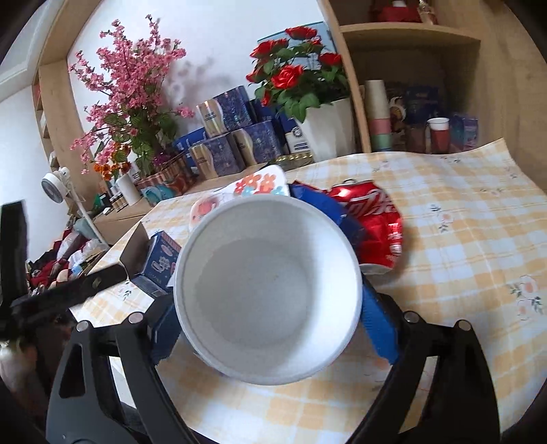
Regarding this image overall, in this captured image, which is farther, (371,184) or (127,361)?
(371,184)

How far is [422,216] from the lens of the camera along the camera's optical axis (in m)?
0.264

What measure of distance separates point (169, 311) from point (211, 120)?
84.2 cm

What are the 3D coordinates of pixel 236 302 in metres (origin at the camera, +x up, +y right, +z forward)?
(-0.042, -0.019, 0.098)

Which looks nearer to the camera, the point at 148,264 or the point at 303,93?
the point at 148,264

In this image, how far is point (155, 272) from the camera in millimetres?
219

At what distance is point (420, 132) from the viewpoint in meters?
0.455

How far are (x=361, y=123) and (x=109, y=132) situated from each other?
1.179 m

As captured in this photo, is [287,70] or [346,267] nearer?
[346,267]

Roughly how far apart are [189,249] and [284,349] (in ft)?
0.211

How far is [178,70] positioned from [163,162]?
20.51 inches

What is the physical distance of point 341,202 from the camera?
19.7cm

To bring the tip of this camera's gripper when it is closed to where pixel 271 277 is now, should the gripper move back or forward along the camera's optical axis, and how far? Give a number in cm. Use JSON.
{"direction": "back", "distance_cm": 2.3}

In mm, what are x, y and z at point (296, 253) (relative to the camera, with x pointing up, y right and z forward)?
(-18, 12, 108)

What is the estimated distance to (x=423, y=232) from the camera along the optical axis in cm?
23.8

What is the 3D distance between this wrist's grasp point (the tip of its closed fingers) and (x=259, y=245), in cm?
3.3

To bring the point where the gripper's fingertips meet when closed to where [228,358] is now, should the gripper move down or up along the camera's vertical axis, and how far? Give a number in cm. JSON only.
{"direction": "down", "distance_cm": 2.3}

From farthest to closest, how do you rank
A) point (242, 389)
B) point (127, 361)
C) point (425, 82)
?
point (425, 82) → point (242, 389) → point (127, 361)

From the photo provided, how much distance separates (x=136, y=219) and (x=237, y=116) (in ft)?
2.499

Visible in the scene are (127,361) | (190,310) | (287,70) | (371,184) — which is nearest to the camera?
(127,361)

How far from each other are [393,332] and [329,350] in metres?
0.029

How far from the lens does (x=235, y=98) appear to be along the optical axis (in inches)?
26.94

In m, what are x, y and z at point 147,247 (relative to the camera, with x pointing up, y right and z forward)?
(-0.039, -0.173, 0.248)

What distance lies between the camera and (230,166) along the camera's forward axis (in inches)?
32.64

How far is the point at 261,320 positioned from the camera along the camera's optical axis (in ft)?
0.319

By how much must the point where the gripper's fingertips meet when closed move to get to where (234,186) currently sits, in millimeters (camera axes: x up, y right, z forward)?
(79, -52, 139)

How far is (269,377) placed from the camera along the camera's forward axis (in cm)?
6.9
